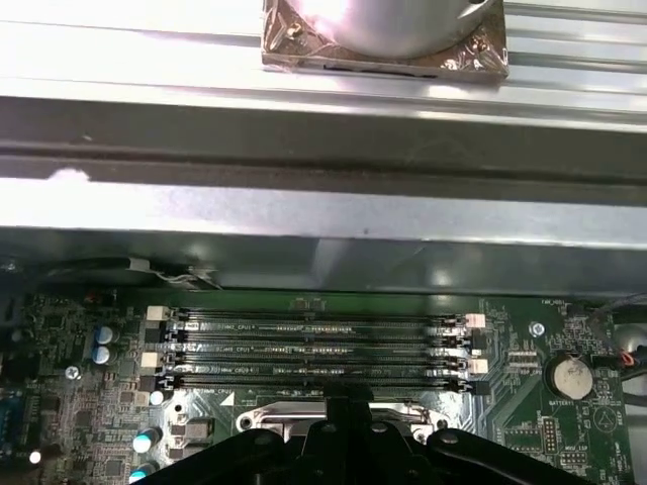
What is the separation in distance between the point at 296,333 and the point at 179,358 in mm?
57

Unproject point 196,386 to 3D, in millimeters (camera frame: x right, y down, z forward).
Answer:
(-61, 67, 192)

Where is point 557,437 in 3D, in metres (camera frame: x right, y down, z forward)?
(0.118, 0.095, 0.199)

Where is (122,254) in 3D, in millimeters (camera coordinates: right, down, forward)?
(-73, 2, 145)

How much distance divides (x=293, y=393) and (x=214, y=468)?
0.363 feet

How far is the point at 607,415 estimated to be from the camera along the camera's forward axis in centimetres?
20.2

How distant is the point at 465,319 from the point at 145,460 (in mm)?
165

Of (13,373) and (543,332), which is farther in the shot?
(543,332)

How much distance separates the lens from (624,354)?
0.189m

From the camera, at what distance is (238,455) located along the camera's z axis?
3.66 inches

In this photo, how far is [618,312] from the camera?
8.65 inches

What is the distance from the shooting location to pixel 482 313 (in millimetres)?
209

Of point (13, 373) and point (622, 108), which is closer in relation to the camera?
point (622, 108)

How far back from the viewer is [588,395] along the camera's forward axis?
0.668ft

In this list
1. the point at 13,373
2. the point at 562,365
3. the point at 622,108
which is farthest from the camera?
the point at 562,365

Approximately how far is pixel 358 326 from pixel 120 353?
0.385 feet

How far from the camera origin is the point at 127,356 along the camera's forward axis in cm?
19.4

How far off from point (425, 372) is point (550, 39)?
0.490 ft

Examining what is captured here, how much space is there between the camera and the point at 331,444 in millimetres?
102

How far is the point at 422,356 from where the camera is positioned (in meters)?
0.200

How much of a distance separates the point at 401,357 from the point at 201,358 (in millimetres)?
99

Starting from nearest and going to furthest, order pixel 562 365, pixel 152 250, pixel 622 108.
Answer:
pixel 622 108
pixel 152 250
pixel 562 365

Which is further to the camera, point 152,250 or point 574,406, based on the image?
point 574,406
